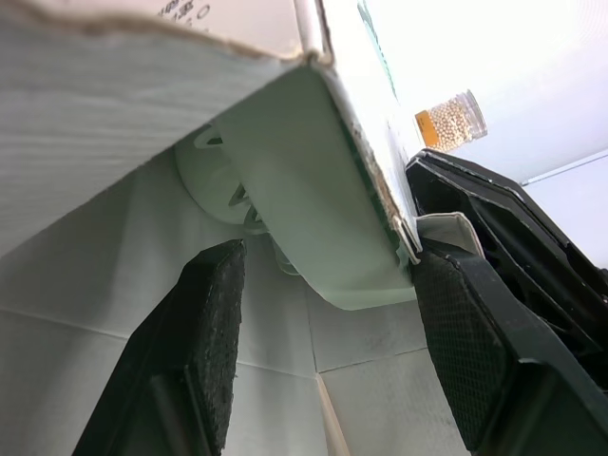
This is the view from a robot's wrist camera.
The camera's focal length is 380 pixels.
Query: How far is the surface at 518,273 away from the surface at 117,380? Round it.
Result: 10 centimetres
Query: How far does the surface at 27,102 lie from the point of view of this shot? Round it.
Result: 4 centimetres
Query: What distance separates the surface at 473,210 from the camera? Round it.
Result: 11 centimetres
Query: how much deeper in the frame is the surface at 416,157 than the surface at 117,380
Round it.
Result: 6 centimetres
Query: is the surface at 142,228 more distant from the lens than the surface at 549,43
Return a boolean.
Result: False
